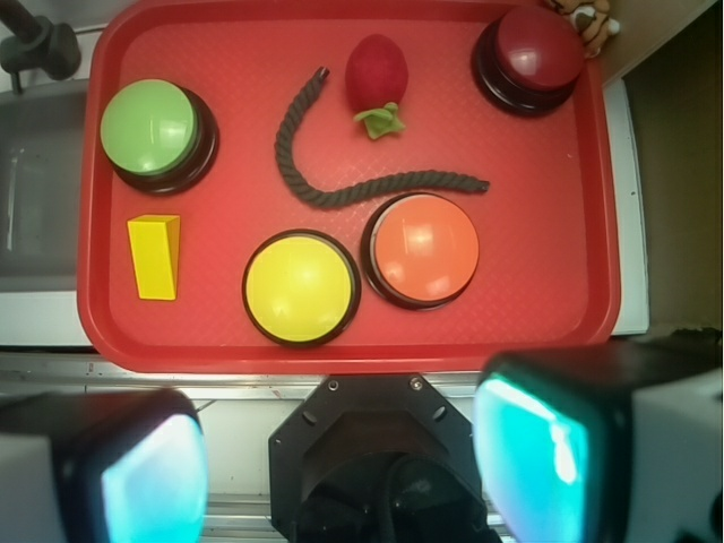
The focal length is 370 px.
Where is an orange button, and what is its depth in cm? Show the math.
Pixel: (422, 250)
Edge pixels: (362, 257), (478, 244)
Size in the image = sqrt((478 - 362)^2 + (257 - 244)^2) = 117 px
Actual size ≈ 7.9 cm
Distance = focal length * actual size / size in the image = 370 * 7.9 / 117 = 25.0 cm
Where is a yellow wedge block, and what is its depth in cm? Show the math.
Pixel: (154, 255)
Edge pixels: (132, 257), (178, 257)
Size in the image = 178 - 132 = 46 px
Actual size ≈ 3.1 cm
Distance = focal length * actual size / size in the image = 370 * 3.1 / 46 = 24.9 cm
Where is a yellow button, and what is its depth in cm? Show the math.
Pixel: (301, 287)
Edge pixels: (243, 288), (360, 288)
Size in the image = 360 - 243 = 117 px
Actual size ≈ 7.9 cm
Distance = focal length * actual size / size in the image = 370 * 7.9 / 117 = 25.0 cm
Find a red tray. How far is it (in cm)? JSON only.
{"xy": [532, 306], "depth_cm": 28.4}
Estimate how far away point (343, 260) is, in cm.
25.0
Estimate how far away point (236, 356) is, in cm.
26.9
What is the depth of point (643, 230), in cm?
29.0
